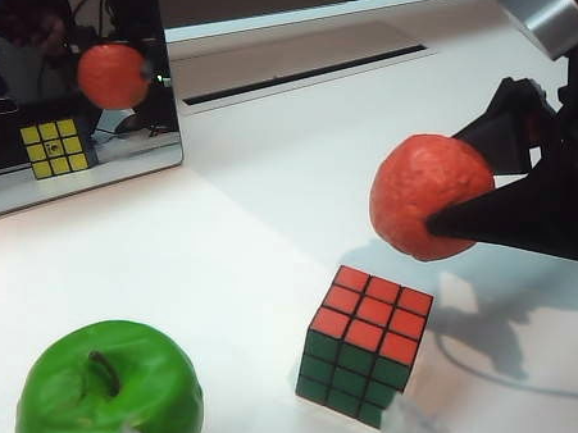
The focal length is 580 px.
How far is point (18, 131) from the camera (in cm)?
40.3
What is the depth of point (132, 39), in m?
0.434
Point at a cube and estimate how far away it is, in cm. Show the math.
Pixel: (367, 328)
Edge pixels: (338, 410), (384, 279)
Span in pixels = sqrt((384 - 338)**2 + (410 - 279)**2) = 139 px
Actual span ~ 7.7 cm
Depth = focal length * actual span / span in pixels = 580 * 7.7 / 139 = 32.1 cm
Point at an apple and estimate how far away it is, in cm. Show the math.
Pixel: (113, 375)
Edge pixels: (19, 401), (201, 422)
Span in pixels = sqrt((201 - 19)**2 + (422 - 401)**2) = 183 px
Actual span ~ 7.5 cm
Depth = focal length * actual span / span in pixels = 580 * 7.5 / 183 = 23.8 cm
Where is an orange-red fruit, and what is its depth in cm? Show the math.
Pixel: (432, 173)
Edge pixels: (409, 253), (450, 138)
Span in pixels = sqrt((450 - 409)**2 + (253 - 138)**2) = 122 px
Actual span ~ 7.0 cm
Depth = focal length * actual span / span in pixels = 580 * 7.0 / 122 = 33.3 cm
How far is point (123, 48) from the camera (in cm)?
43.1
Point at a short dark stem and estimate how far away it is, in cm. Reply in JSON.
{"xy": [96, 356], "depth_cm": 24.3}
